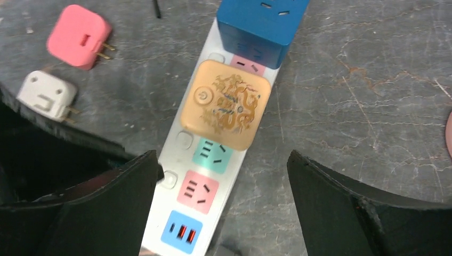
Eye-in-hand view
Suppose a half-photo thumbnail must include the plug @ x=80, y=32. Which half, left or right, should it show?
Left
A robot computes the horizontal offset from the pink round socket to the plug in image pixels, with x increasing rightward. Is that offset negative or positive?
Negative
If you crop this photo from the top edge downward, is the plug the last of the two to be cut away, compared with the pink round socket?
No
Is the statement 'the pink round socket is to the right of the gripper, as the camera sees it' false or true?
True
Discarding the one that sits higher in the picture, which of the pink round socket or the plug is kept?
The pink round socket
